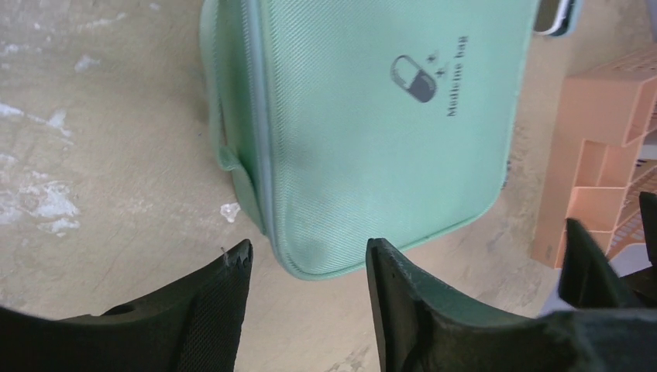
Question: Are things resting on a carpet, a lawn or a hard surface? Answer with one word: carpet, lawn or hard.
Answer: Hard

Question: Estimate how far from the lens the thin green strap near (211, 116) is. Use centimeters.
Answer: About 22.5 cm

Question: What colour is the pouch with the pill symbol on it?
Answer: The pouch is a pale mint green.

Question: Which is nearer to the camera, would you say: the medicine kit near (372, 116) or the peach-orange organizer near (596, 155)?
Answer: The medicine kit

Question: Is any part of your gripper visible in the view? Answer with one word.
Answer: Yes

